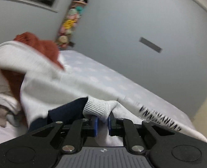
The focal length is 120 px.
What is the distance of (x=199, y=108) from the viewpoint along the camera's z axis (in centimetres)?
166.1

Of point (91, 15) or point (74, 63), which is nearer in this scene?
point (74, 63)

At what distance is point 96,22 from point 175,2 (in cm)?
147.9

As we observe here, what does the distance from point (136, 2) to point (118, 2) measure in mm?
309

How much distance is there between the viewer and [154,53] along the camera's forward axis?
1712 millimetres

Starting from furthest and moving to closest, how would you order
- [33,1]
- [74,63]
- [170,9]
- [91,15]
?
[91,15], [170,9], [33,1], [74,63]

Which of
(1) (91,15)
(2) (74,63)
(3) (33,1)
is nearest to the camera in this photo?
(2) (74,63)

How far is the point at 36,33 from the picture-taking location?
4.802ft

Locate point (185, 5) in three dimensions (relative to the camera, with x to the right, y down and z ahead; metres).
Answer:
(1.434, -1.363, 1.295)

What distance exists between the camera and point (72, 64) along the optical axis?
2.911 feet

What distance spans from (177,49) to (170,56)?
0.599 feet

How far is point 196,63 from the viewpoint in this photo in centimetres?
151.1

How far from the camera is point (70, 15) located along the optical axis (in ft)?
5.869

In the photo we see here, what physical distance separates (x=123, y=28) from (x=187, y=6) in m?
1.296

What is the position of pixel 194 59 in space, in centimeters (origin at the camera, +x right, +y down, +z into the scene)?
(152.9, -41.3, 151.0)

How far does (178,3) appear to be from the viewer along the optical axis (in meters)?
1.337

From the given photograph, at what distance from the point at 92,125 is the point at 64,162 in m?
0.051

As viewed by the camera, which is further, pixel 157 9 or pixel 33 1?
pixel 157 9

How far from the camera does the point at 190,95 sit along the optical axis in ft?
5.474

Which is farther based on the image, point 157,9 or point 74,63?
point 157,9

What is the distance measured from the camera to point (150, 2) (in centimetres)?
149.6

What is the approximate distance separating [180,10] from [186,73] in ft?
3.582

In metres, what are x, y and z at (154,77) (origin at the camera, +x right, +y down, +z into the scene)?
(0.832, -0.106, 1.799)
